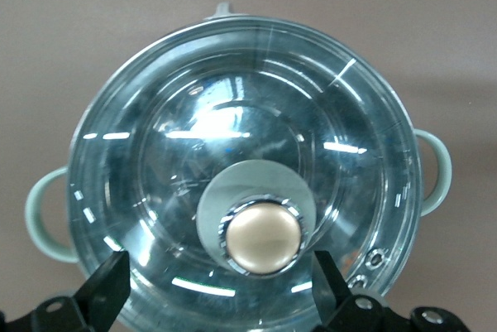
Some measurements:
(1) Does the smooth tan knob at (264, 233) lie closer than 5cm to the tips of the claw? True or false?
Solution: True
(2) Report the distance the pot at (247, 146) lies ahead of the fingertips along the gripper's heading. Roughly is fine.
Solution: That'd be 4cm.
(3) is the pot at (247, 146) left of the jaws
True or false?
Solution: False
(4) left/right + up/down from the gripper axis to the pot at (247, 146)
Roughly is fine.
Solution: Move 1cm right and 5cm up.
